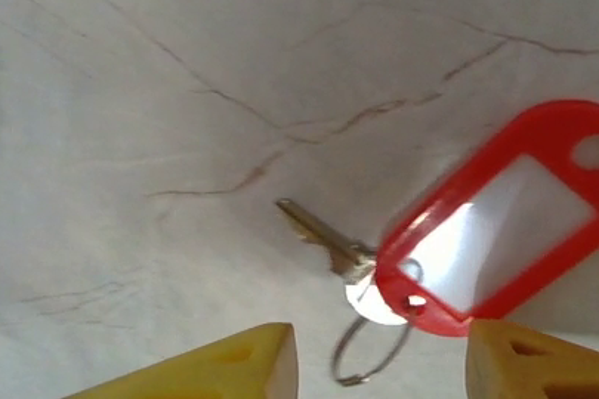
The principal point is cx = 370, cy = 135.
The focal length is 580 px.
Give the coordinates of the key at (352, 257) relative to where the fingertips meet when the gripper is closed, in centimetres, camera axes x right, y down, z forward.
(-0.4, -1.4, 0.6)
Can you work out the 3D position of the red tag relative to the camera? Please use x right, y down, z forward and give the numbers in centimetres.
(2.3, 1.1, 8.6)
